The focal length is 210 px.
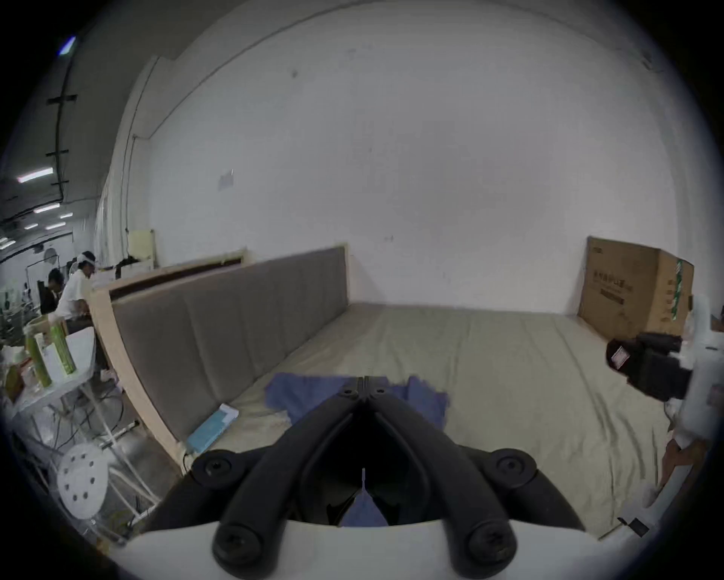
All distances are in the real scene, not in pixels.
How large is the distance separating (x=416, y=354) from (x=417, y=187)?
2.799ft

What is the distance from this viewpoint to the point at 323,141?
3.676 feet

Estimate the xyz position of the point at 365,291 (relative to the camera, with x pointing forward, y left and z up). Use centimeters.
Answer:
(130.2, -2.1, -0.4)

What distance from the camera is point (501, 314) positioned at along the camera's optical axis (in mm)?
984

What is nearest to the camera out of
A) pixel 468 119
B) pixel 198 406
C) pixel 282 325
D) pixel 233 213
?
pixel 198 406

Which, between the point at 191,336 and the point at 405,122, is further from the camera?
the point at 405,122

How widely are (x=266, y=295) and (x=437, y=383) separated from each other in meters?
0.572

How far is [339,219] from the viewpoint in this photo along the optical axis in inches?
48.44

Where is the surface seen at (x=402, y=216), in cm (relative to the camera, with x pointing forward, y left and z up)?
(111.6, -21.9, 40.8)

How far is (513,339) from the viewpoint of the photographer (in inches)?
29.00

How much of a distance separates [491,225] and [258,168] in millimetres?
1590

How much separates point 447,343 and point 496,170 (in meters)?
0.936

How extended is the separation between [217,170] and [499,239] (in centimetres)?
223.4

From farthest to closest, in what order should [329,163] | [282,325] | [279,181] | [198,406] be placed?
[279,181] > [329,163] > [282,325] > [198,406]

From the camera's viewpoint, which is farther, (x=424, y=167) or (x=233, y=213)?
(x=233, y=213)

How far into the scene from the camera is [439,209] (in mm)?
1045

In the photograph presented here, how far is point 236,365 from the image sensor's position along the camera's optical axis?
50.4cm

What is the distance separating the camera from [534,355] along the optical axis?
0.602m

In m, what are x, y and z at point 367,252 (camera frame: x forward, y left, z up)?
(1.234, -0.031, 0.225)

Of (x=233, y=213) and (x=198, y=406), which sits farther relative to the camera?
(x=233, y=213)

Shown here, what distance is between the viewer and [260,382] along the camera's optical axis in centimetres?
56.7

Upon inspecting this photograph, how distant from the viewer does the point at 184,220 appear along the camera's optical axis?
5.726 feet

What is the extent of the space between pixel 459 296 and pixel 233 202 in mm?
1795
